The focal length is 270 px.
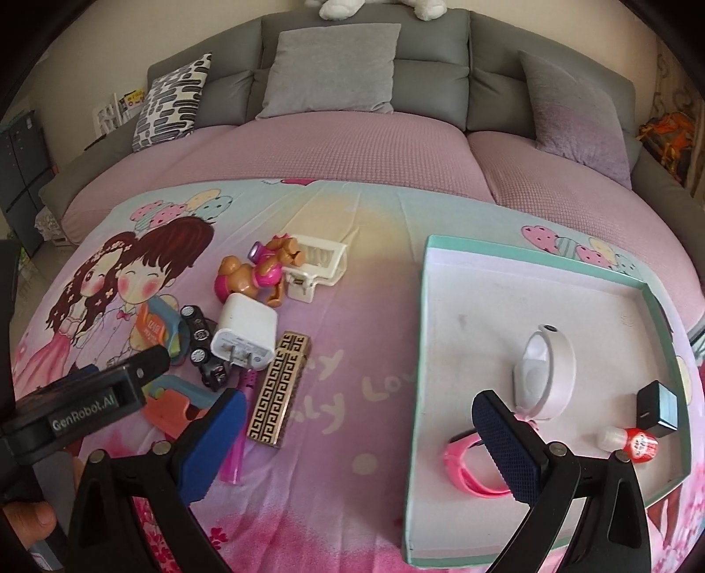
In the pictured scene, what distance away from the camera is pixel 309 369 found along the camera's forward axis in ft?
0.603

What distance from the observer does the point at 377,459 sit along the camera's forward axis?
0.146 m

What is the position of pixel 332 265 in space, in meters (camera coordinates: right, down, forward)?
(-0.019, -0.036, 0.209)

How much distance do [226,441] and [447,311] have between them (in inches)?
6.86

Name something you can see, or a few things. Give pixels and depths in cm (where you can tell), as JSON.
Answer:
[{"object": "white charger plug", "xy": [246, 333], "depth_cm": 16.1}, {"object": "pink band", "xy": [467, 472]}, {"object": "translucent pink stick", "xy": [235, 459], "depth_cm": 13.5}, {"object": "jointed pup figurine", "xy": [255, 273], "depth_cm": 19.3}, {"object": "white ring-shaped gadget", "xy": [546, 370]}, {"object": "red-labelled bottle", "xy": [634, 443]}]

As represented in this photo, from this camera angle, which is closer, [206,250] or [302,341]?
[302,341]

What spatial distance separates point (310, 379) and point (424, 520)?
119 mm

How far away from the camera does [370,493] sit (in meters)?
0.133

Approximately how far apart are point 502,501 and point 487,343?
0.375 feet

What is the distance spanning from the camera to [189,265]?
0.243 meters

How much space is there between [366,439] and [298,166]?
41.6 centimetres

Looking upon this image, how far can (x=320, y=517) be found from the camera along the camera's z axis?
12.4 cm

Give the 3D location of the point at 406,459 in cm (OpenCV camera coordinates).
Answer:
(2.9, 8.9, 14.5)

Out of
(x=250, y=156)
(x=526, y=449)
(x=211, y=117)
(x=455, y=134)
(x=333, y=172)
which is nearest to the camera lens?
(x=526, y=449)

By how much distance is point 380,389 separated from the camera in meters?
0.173

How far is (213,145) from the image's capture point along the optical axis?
20.66 inches

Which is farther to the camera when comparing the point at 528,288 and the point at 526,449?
the point at 528,288

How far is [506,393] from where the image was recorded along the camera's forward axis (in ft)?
0.527
